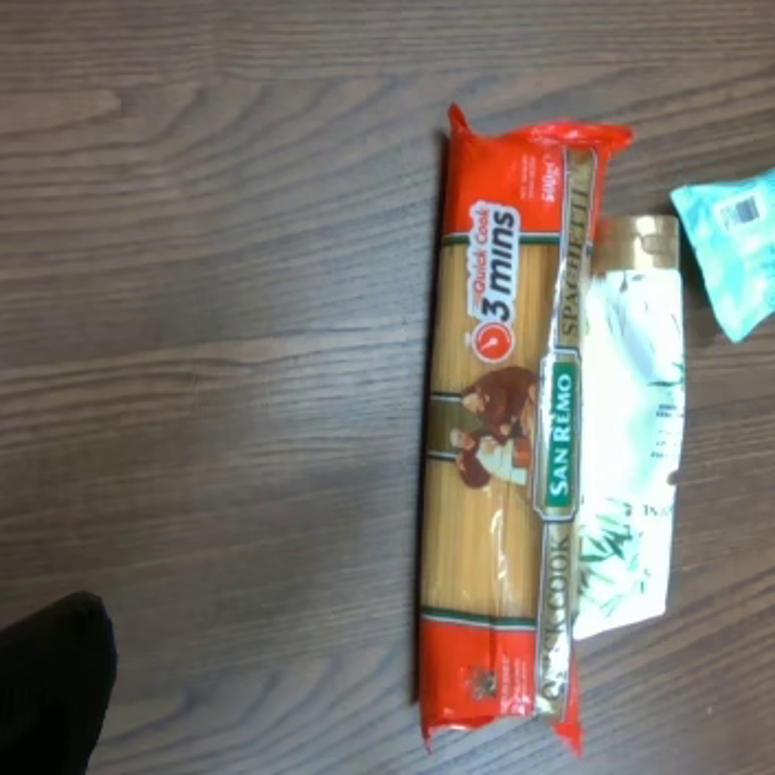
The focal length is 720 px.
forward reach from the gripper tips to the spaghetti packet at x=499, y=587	18.8 cm.
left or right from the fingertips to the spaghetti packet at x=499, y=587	Right.
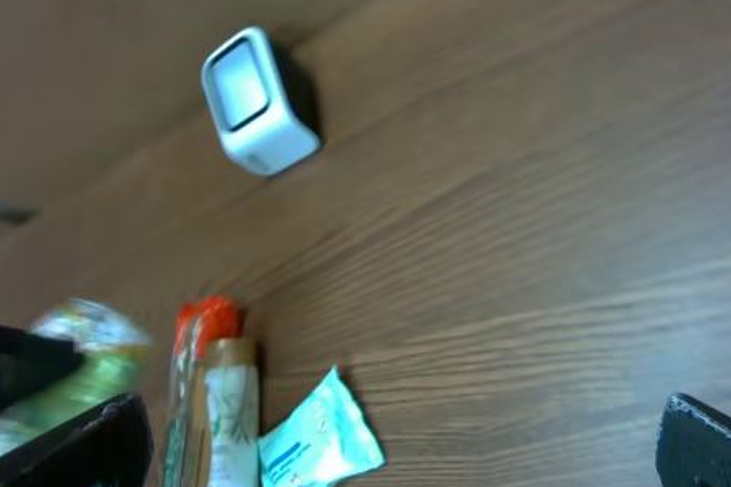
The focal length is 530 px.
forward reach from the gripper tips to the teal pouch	23.1 cm.
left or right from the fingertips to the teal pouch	Left.
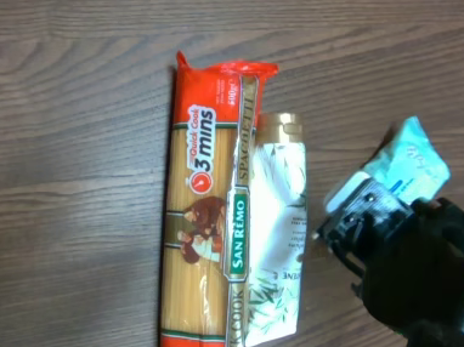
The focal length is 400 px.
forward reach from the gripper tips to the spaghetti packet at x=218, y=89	27.3 cm.
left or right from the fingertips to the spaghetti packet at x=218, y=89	Right.
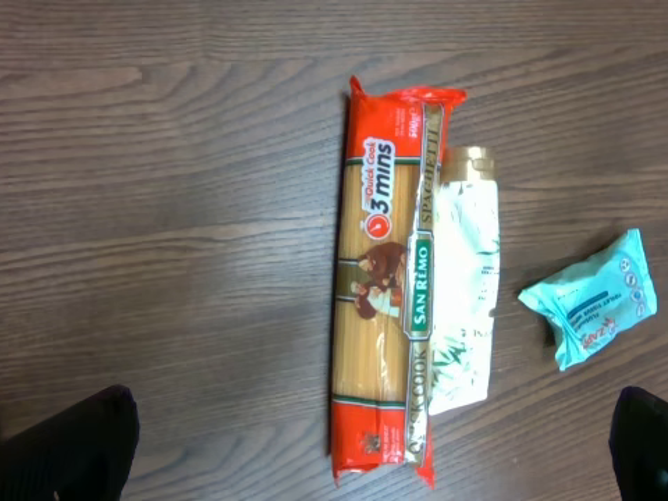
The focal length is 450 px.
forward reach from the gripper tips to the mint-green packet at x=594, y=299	26.7 cm.
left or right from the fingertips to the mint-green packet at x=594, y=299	Right.
